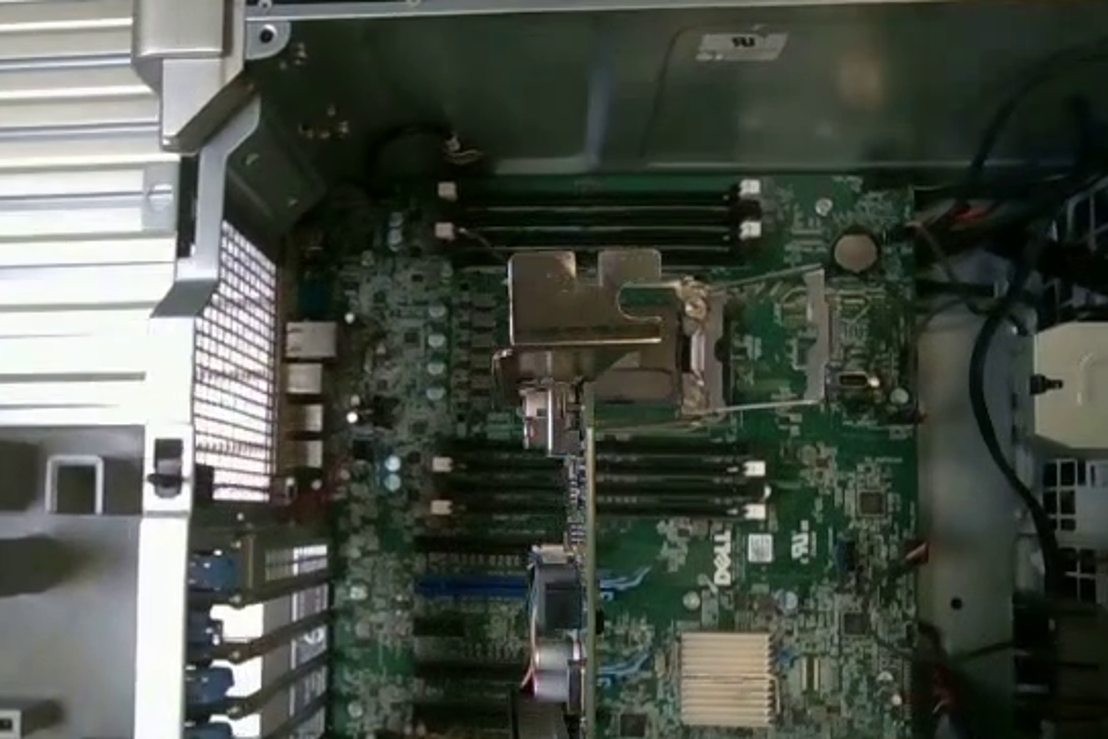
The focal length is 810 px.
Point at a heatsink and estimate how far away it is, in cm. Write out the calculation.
Pixel: (727, 680)
Edge pixels: (680, 679), (776, 679)
Apparent size = 776 − 680 = 96 px
Physical size ≈ 4.6 cm
Distance from the camera = focal length × physical size ÷ apparent size = 810 × 4.6 ÷ 96 = 38.8 cm
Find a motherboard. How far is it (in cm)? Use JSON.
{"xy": [774, 497], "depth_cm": 39.2}
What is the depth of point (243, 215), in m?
0.312
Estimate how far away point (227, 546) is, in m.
0.299
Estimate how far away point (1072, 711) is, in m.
0.312
